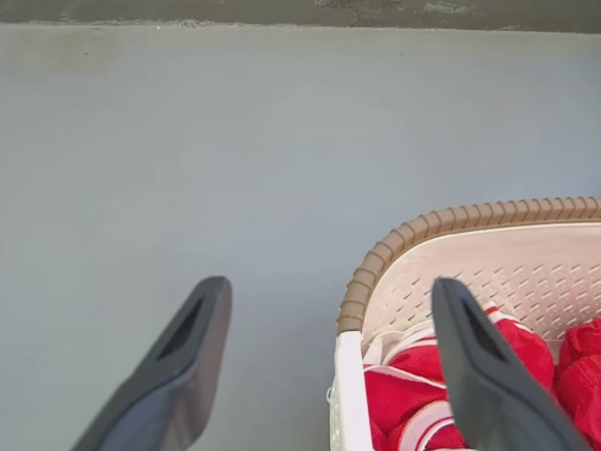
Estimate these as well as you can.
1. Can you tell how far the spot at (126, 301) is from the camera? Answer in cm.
28.8 centimeters
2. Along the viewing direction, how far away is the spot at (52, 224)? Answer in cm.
30.3 centimeters
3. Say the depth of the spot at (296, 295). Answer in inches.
12.1 inches
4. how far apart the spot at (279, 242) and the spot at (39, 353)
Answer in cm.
14.9 centimeters
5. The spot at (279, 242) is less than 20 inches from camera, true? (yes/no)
yes
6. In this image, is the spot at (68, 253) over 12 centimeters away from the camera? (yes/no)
yes
